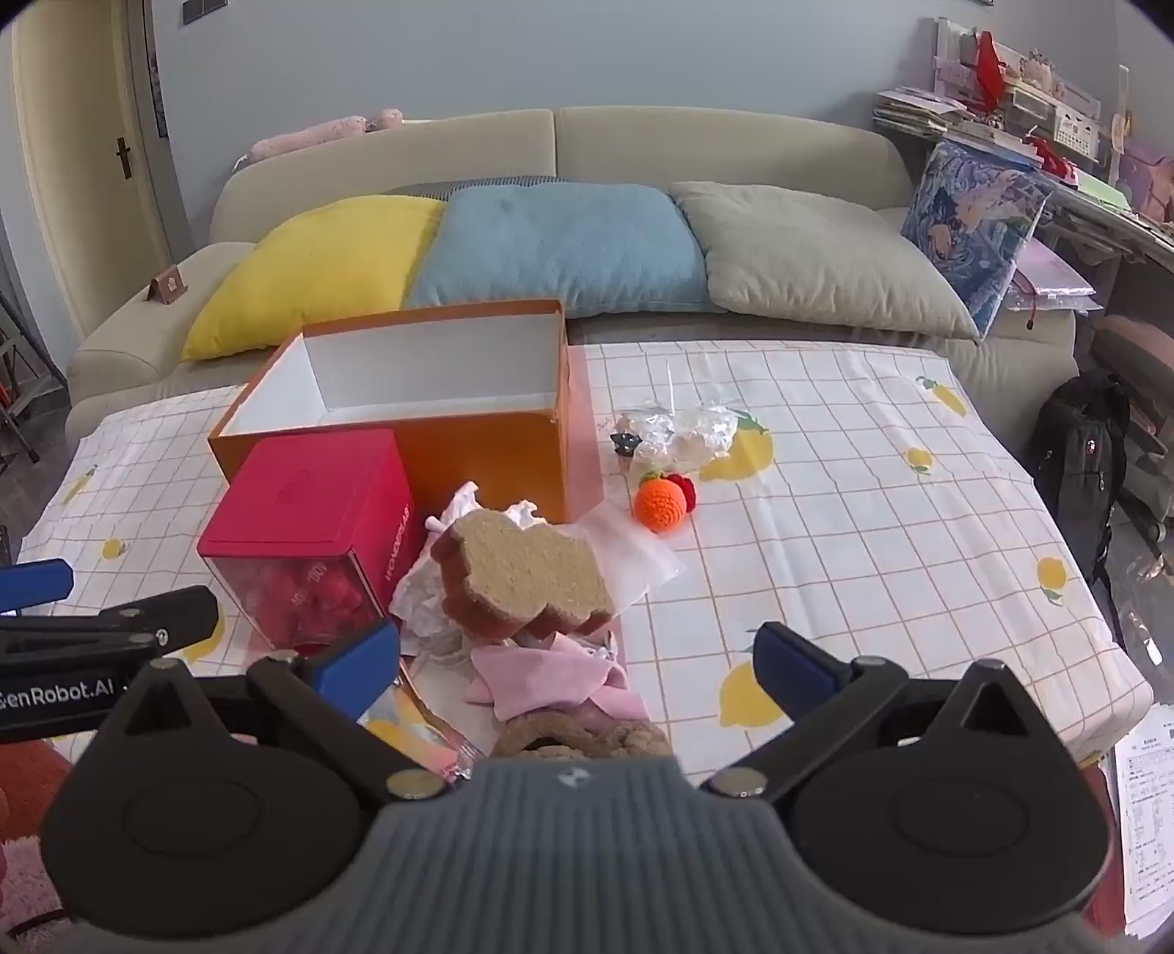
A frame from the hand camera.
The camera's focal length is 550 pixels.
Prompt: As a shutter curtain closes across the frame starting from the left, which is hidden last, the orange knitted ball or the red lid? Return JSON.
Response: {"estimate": "the orange knitted ball"}

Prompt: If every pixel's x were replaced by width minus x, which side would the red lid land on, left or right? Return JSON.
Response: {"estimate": "right"}

